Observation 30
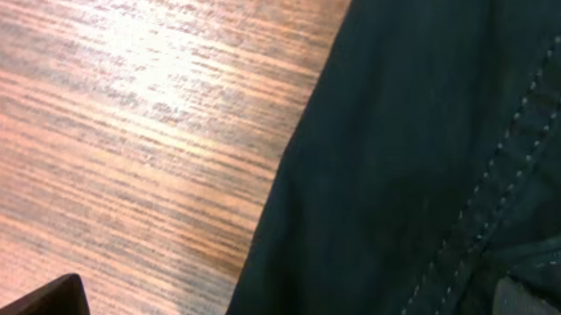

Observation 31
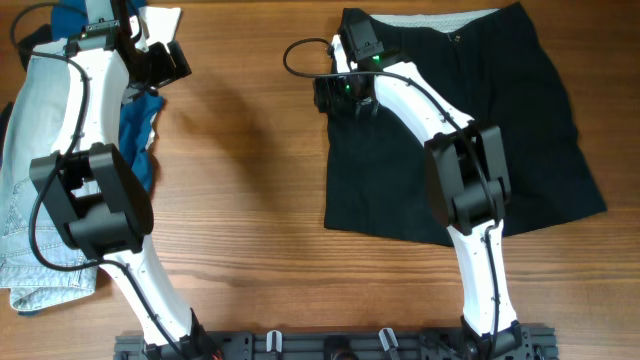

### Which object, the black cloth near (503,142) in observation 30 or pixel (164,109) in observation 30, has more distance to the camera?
pixel (164,109) in observation 30

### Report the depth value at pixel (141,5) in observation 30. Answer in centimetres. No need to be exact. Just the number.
12

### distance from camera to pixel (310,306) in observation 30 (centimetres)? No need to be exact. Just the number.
11

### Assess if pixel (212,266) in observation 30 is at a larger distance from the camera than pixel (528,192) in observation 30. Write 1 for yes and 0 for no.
1

